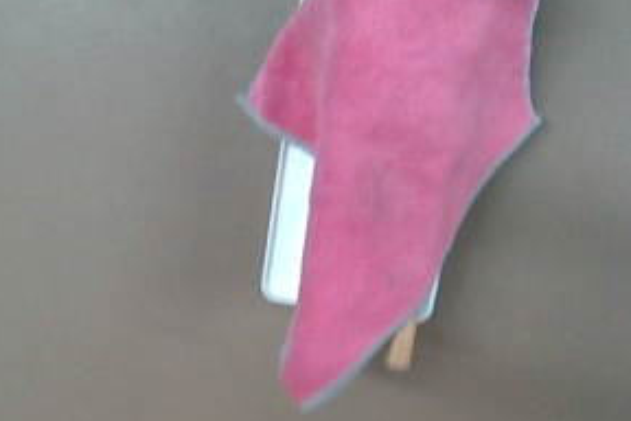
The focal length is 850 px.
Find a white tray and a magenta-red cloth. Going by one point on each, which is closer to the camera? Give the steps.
White tray: at (285, 233), depth ≈ 51.6 cm
Magenta-red cloth: at (402, 112), depth ≈ 37.5 cm
Compare the depths: 37.5 < 51.6
Closer to the camera: magenta-red cloth
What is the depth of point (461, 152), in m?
0.41
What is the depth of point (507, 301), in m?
0.53
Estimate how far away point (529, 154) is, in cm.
50.2
